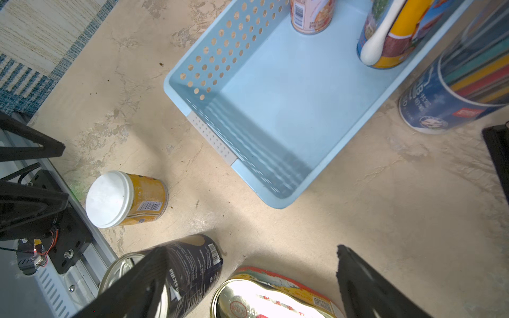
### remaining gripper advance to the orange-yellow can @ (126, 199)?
11.2 centimeters

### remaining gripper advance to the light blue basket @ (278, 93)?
22.9 centimeters

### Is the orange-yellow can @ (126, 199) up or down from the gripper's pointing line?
down

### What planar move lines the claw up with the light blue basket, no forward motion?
right 4.0 centimeters, then up 4.8 centimeters

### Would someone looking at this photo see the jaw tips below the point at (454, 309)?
no

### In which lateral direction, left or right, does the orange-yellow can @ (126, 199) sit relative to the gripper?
left

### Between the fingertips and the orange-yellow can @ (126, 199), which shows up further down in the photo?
the fingertips

